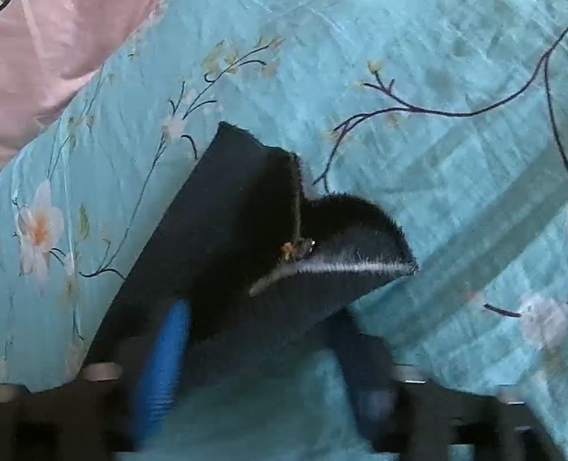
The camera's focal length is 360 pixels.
[request] Nearer to camera: the spot at x=394, y=62, or the spot at x=298, y=460? Return JSON.
[reply] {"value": "spot at x=298, y=460"}
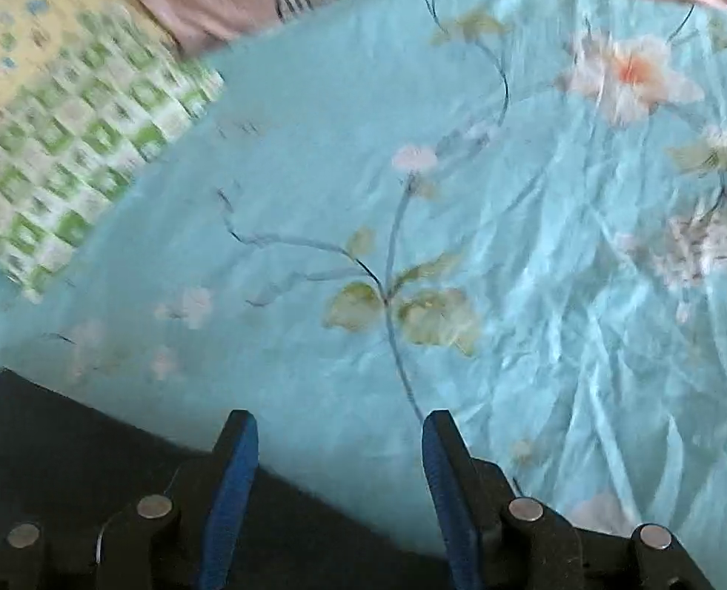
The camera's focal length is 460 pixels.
[request] Nearer to camera: the spot at x=333, y=301, or the spot at x=399, y=123? Return JSON.
[reply] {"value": "spot at x=333, y=301"}
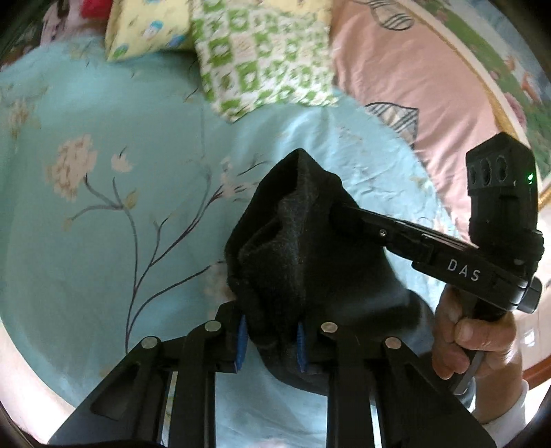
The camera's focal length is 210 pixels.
[request] Nearer to camera: the spot at x=369, y=159, or the spot at x=128, y=129? Return JSON.
[reply] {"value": "spot at x=128, y=129"}
